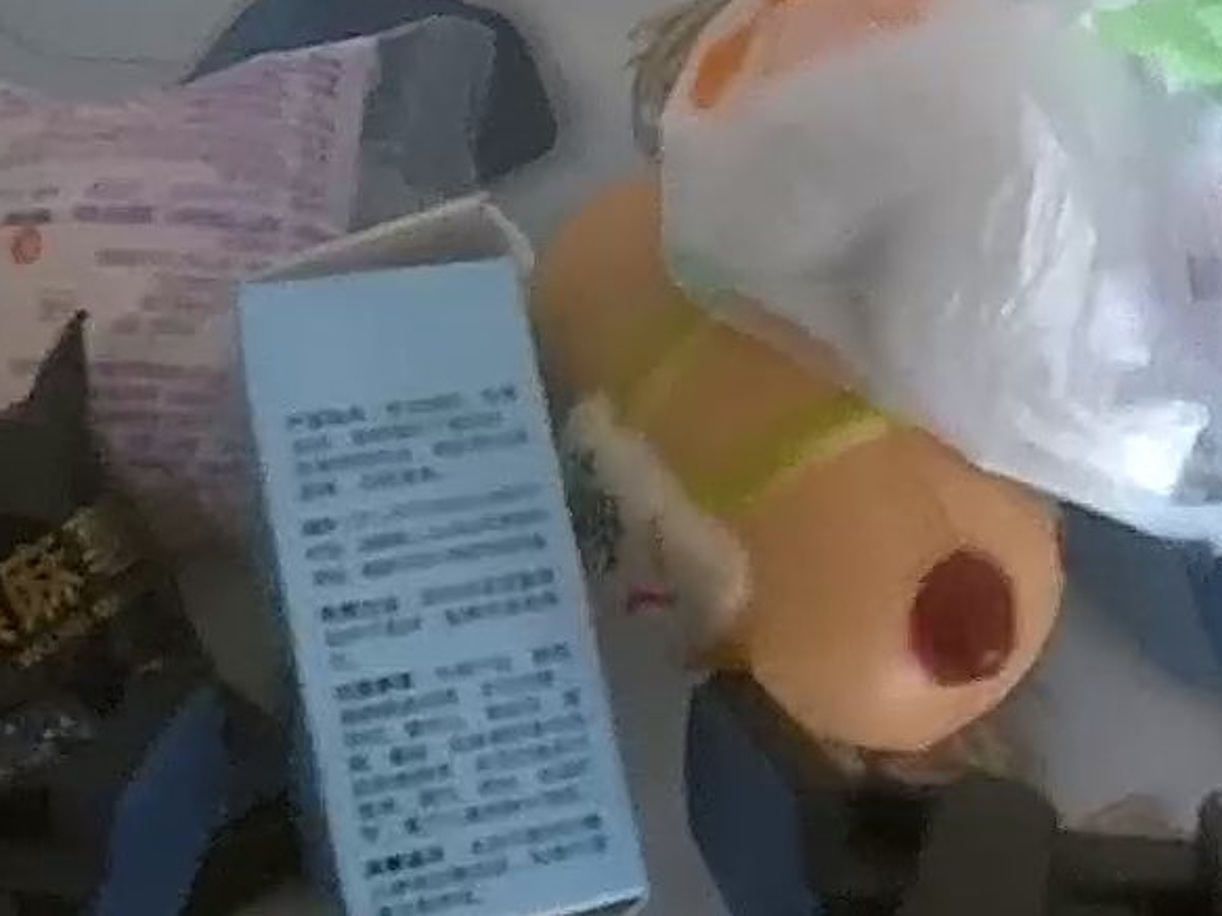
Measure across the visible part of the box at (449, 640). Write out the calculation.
Actual span ≈ 2.8 cm
Opposite edges: (295, 672), (590, 612)
Span in pixels = √((590 - 295)² + (672 - 612)²) = 301 px
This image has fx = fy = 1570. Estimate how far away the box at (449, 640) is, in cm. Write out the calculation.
Distance = focal length × actual span / span in pixels = 1570 × 2.8 / 301 = 14.6 cm
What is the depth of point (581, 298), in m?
0.159
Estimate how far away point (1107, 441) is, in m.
0.143
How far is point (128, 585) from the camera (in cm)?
17.1
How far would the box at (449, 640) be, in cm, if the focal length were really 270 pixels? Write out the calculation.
Distance = focal length × actual span / span in pixels = 270 × 2.8 / 301 = 2.5 cm
